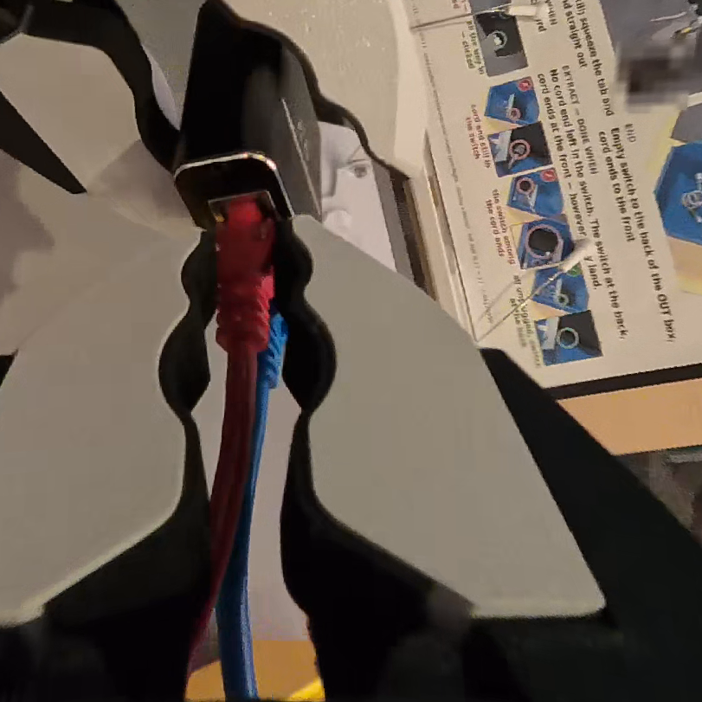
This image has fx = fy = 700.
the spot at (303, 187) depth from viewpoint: 0.153 m
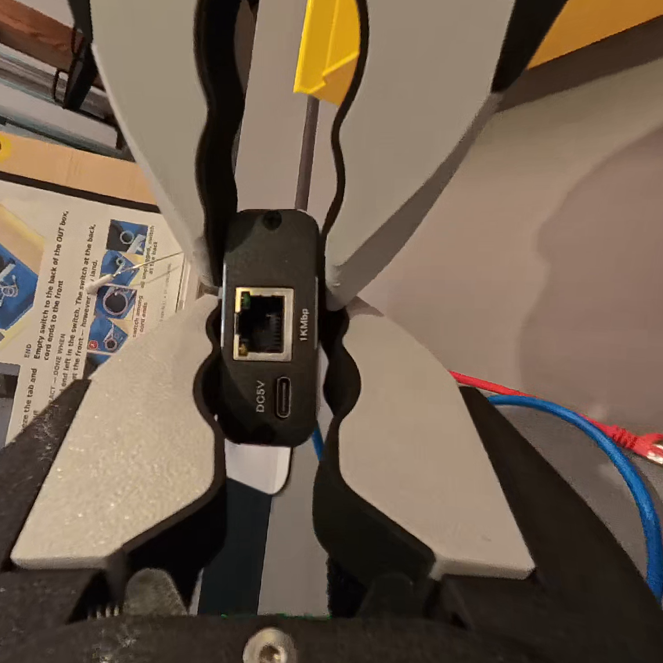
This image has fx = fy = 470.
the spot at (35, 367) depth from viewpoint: 0.346 m
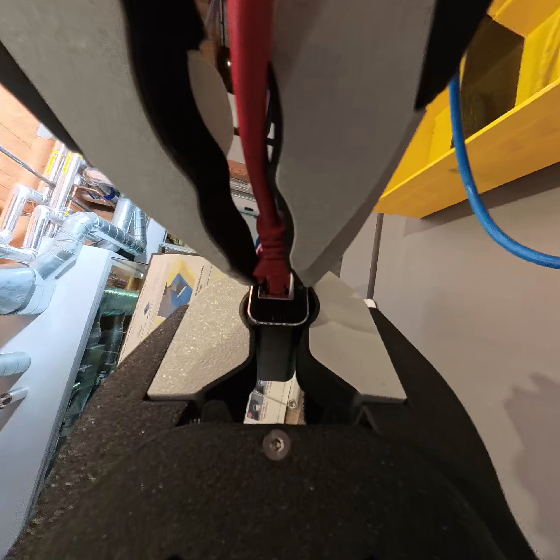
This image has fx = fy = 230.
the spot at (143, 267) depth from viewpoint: 3.271 m
